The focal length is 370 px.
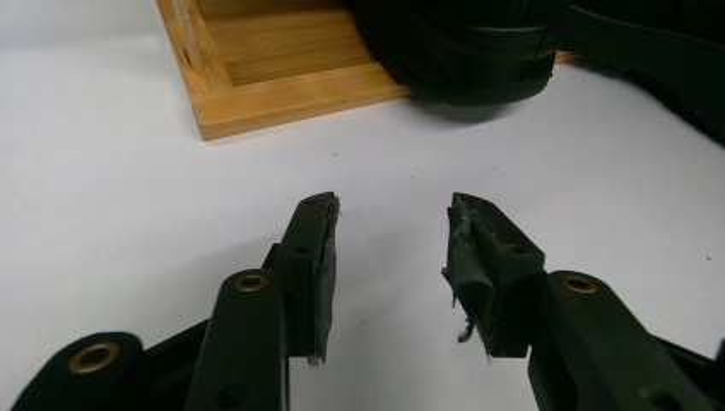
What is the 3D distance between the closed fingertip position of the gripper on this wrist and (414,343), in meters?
0.047

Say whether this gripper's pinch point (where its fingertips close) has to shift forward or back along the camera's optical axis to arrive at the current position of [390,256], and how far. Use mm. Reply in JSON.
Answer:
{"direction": "forward", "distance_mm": 37}

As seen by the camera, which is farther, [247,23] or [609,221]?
[247,23]

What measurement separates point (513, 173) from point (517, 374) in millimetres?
96

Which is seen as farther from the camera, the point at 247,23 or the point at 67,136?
the point at 247,23

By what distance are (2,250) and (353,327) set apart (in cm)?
12.4

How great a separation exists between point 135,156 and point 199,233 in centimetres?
4.8

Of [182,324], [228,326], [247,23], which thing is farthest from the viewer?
[247,23]

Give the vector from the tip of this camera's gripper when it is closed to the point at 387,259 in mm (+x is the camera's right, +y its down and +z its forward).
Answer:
(0, 14, 37)

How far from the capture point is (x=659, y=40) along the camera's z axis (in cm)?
22.2

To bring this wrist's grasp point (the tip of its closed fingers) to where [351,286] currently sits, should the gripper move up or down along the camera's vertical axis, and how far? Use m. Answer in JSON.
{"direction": "down", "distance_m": 0.023}

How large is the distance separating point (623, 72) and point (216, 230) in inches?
11.04

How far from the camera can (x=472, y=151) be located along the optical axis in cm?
19.1

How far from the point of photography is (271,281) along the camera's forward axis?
71 millimetres

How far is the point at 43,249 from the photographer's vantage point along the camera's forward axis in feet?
0.426

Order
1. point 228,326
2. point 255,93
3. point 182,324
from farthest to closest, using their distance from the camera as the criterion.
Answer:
1. point 255,93
2. point 182,324
3. point 228,326

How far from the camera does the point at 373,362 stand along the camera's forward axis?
0.128 m

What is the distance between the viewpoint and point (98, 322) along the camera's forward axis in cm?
12.0

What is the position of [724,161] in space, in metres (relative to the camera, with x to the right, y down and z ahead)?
(0.217, -0.027, 0.222)

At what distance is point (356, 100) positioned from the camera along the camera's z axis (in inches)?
7.46

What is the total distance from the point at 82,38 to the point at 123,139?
75 millimetres

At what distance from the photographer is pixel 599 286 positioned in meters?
0.069

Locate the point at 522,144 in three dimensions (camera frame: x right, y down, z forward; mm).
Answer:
(87, -33, 201)

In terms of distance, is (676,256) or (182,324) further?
(676,256)

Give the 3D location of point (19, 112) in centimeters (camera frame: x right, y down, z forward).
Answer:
(-14.8, -4.0, 15.9)

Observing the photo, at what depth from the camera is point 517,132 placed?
0.673ft

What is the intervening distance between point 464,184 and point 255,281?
0.425 ft
